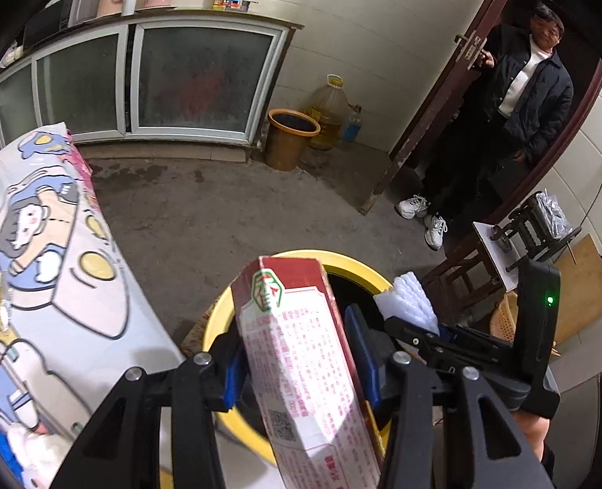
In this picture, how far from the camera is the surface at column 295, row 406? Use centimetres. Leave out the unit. 6.2
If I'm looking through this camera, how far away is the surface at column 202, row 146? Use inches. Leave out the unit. 40.9
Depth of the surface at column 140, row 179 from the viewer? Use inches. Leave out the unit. 35.2
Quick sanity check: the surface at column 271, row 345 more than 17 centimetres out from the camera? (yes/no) No.
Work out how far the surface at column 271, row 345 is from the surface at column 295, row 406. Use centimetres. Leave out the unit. 2.2
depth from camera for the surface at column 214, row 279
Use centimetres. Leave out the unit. 76.2
